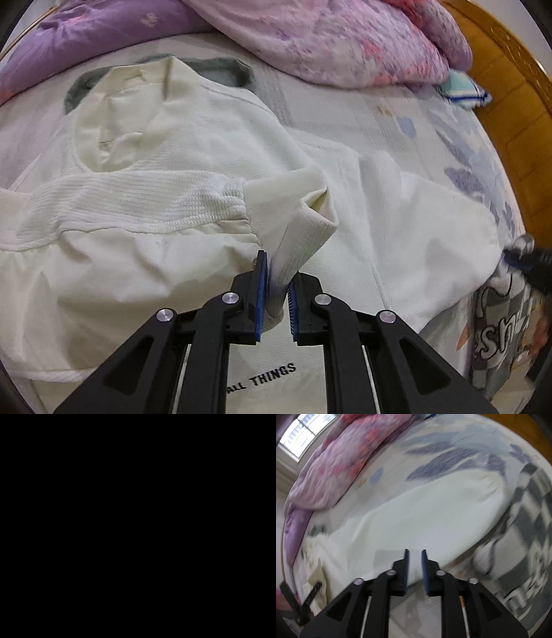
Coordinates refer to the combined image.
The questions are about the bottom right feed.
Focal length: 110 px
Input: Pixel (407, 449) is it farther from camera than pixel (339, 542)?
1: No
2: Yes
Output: 2
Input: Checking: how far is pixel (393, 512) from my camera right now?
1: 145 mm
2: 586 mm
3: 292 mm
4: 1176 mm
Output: 3
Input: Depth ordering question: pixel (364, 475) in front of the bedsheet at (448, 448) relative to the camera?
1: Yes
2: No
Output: 2
